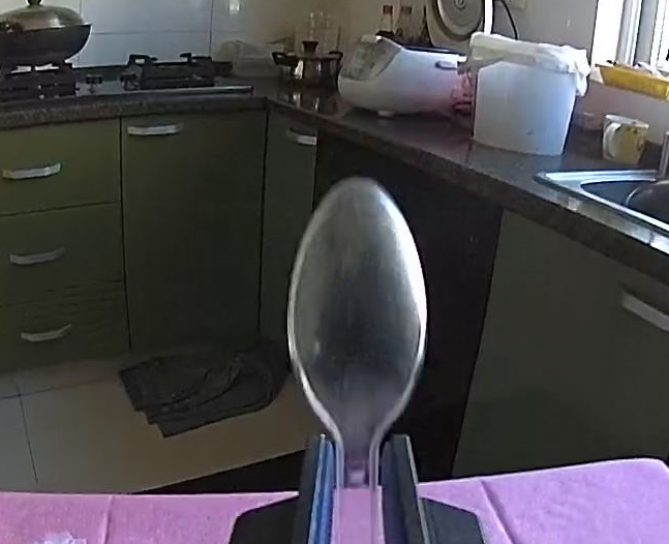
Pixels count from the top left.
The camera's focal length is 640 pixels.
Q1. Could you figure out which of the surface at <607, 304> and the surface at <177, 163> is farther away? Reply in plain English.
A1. My answer is the surface at <177, 163>.

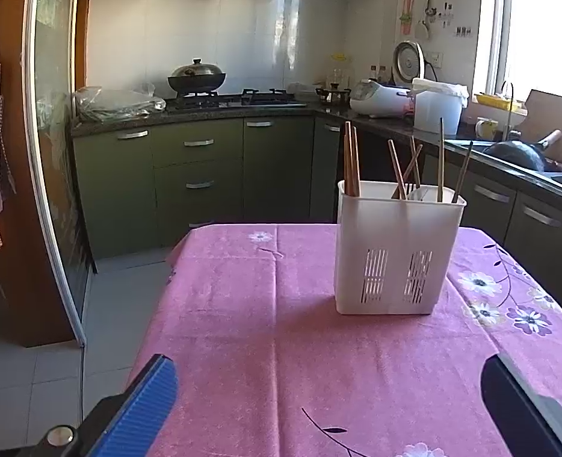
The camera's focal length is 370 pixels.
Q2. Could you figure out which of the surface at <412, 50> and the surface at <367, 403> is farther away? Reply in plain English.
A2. My answer is the surface at <412, 50>.

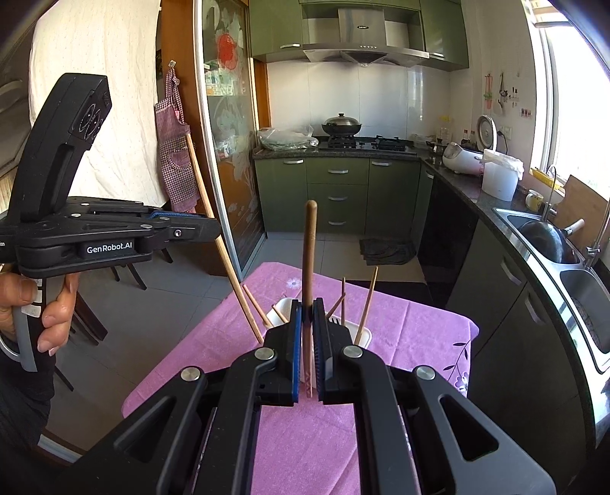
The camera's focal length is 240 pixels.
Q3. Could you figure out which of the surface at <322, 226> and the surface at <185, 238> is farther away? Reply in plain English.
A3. My answer is the surface at <322, 226>.

